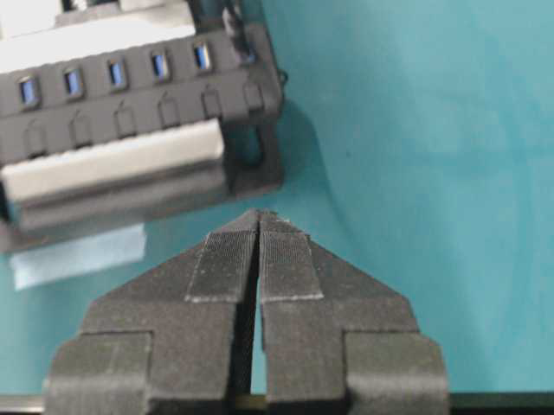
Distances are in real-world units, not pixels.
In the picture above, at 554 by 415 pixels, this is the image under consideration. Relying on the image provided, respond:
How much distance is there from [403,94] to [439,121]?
0.026m

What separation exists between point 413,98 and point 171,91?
146 millimetres

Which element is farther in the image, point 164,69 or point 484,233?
point 484,233

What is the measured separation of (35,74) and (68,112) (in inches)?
0.99

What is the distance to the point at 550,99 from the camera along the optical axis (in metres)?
0.335

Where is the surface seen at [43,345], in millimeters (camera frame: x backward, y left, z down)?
(-295, 121, 69)

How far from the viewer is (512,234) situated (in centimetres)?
31.7

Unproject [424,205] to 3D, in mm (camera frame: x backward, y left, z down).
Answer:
(-318, -85, -5)

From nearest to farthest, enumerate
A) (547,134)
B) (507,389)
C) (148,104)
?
(148,104)
(507,389)
(547,134)

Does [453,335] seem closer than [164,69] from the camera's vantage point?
No

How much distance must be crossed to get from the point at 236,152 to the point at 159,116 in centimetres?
6.4

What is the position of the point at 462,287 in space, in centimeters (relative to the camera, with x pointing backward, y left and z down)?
(-31.0, -10.4, 4.0)

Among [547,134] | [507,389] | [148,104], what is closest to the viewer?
[148,104]

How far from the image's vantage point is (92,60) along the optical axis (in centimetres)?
26.8

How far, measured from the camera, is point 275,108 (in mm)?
270

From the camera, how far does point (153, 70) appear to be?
268 millimetres

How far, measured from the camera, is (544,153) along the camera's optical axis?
0.328 metres

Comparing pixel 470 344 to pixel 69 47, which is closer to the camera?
pixel 69 47

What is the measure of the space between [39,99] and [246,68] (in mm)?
98

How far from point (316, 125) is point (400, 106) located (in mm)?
51

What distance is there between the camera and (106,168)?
258 mm

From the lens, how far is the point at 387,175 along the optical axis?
1.051ft

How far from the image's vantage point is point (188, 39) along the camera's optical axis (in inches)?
10.76
